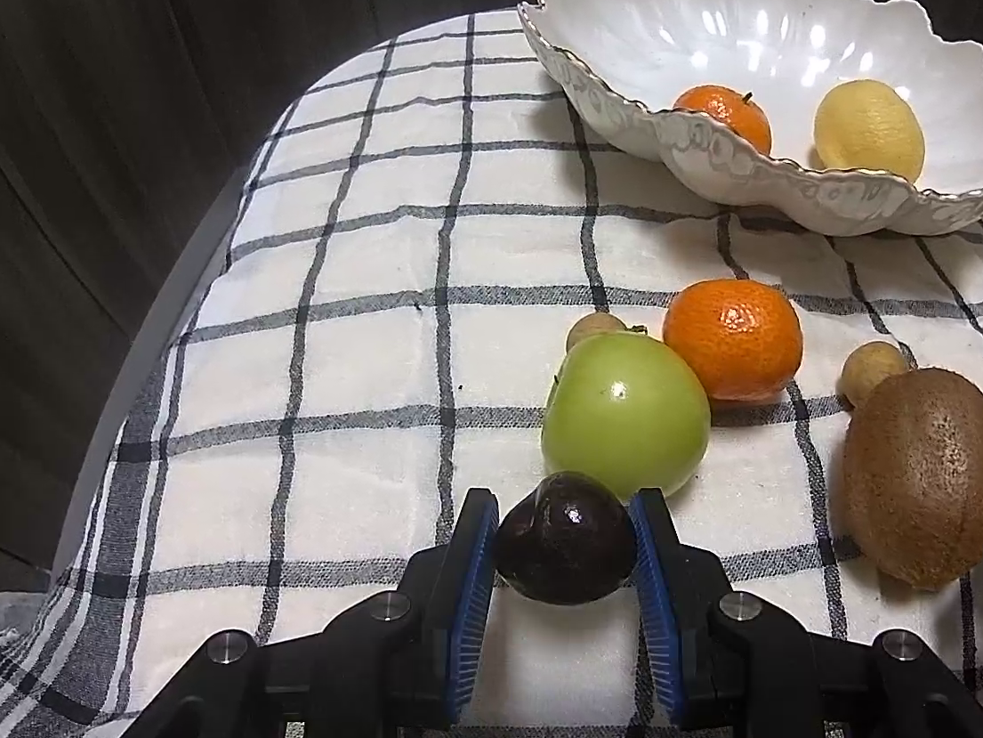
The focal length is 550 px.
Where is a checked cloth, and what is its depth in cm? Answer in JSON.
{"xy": [355, 313], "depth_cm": 20.5}
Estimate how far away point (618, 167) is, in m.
0.254
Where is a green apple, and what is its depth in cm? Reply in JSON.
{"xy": [624, 422], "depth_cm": 13.3}
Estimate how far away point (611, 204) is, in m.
0.238
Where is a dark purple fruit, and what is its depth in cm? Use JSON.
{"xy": [564, 551], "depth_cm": 10.4}
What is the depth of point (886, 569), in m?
0.130
